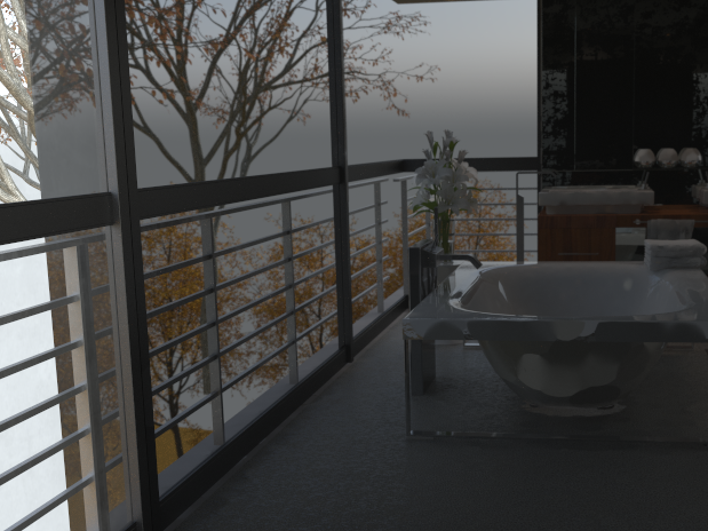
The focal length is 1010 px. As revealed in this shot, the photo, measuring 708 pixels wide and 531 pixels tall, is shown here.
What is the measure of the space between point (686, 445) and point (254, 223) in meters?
1.36

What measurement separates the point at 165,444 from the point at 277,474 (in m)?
0.36

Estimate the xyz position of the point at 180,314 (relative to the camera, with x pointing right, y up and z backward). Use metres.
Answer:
(-0.51, -0.14, -3.01)

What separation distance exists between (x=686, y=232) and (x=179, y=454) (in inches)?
63.4

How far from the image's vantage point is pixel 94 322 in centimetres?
650

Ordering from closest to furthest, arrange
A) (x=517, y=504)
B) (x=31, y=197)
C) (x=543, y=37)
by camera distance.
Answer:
(x=543, y=37) → (x=517, y=504) → (x=31, y=197)

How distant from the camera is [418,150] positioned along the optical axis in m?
2.79

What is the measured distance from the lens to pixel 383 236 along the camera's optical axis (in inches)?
112

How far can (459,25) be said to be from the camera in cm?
272

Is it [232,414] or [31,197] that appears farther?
[31,197]

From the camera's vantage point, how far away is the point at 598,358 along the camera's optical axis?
2743 mm

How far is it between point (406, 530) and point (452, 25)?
1432 mm

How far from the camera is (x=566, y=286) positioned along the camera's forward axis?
8.99 ft

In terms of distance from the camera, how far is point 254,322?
9.72ft

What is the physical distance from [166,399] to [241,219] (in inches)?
23.5

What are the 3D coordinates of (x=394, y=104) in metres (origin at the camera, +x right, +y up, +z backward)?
(0.11, 0.44, -2.79)

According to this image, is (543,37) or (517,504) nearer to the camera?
(543,37)

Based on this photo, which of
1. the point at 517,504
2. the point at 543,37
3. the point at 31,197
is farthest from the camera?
the point at 31,197

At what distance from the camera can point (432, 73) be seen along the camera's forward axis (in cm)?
276

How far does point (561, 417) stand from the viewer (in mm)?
2786

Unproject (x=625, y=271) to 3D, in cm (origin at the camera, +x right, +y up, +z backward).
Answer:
(73, -2, -270)

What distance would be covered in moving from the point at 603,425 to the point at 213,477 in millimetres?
1168

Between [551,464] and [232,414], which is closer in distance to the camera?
[551,464]
